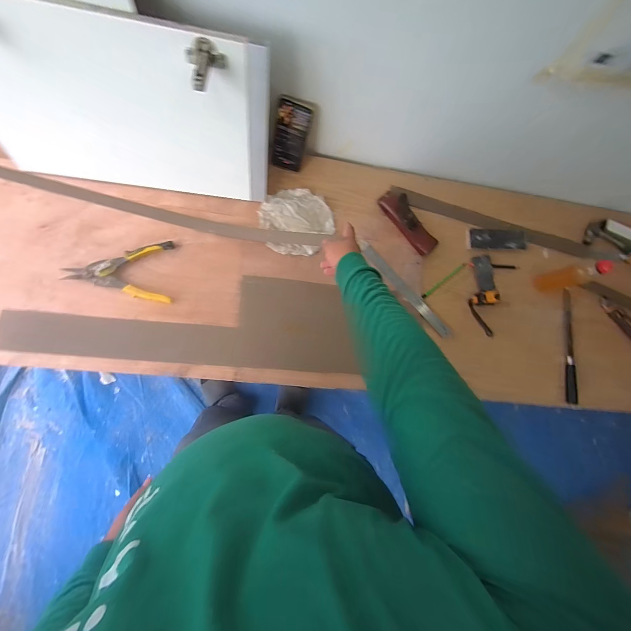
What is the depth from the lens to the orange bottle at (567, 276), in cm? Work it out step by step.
Opposite edges: (533, 287), (612, 265)
Real size across the view ≈ 21.0 cm
Apparent size = √((612 − 533)² + (287 − 265)²) = 82 px
Focal length ≈ 300 px
Depth = focal length × real size ÷ apparent size = 300 × 21.0 ÷ 82 = 76.8 cm
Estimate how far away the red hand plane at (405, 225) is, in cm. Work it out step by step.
Opposite edges: (385, 192), (432, 251)
Real size across the view ≈ 19.7 cm
Apparent size = √((432 − 385)² + (251 − 192)²) = 75 px
Depth = focal length × real size ÷ apparent size = 300 × 19.7 ÷ 75 = 78.8 cm
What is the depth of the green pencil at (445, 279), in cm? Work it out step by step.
Opposite edges: (422, 298), (467, 262)
Real size across the view ≈ 15.4 cm
Apparent size = √((467 − 422)² + (298 − 262)²) = 58 px
Depth = focal length × real size ÷ apparent size = 300 × 15.4 ÷ 58 = 79.7 cm
